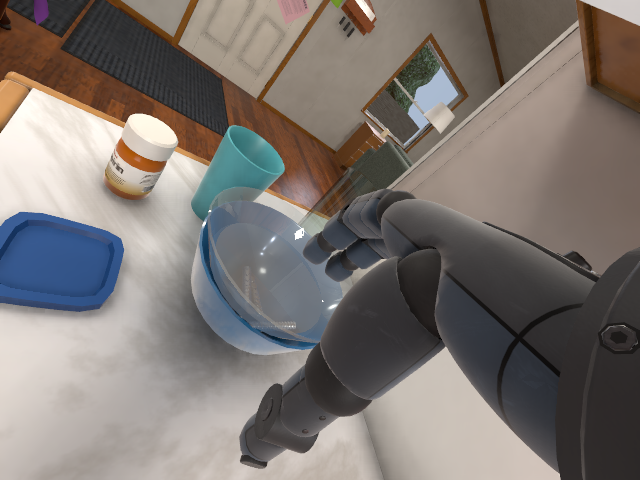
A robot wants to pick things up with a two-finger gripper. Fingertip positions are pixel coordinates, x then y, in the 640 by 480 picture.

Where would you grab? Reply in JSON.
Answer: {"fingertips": [[101, 136], [176, 173]]}

